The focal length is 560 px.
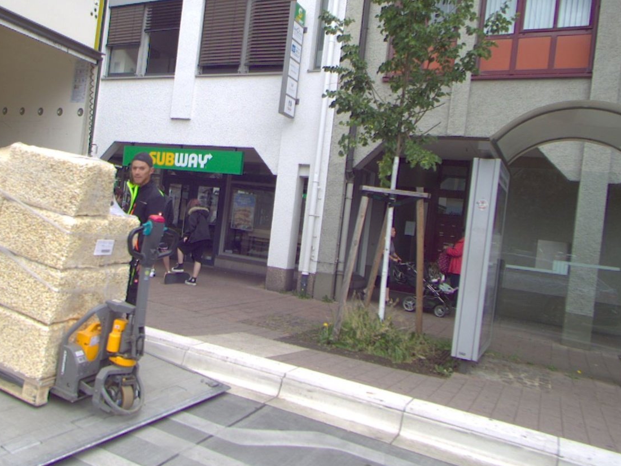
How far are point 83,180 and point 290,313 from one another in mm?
5734

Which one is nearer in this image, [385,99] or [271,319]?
[385,99]

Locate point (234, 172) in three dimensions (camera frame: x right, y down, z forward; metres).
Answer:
(-1.58, -1.20, 11.39)

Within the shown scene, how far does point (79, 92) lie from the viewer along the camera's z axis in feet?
17.6

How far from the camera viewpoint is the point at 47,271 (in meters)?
3.28

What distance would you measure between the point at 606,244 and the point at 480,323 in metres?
6.02

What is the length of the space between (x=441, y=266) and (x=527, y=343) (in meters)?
2.75

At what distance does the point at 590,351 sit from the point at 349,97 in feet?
17.5

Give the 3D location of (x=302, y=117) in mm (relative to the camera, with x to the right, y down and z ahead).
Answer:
(-162, -2129, 10724)

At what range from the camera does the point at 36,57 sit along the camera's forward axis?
221 inches

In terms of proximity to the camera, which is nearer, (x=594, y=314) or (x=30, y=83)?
(x=30, y=83)

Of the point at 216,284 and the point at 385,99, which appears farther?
the point at 216,284

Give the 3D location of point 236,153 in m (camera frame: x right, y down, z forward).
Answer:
(-1.53, -1.58, 11.36)

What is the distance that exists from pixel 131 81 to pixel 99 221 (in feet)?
32.3

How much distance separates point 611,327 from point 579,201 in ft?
9.82

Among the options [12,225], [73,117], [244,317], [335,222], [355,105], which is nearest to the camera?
[12,225]

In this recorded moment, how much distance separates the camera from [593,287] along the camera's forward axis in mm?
8917

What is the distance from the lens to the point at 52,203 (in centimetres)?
331

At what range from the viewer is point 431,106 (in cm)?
683

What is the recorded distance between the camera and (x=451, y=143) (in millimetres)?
10702

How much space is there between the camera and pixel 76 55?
16.3 ft

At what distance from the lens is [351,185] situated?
1044 centimetres

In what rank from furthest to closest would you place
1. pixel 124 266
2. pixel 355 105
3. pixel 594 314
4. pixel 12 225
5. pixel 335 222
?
pixel 335 222 → pixel 594 314 → pixel 355 105 → pixel 124 266 → pixel 12 225
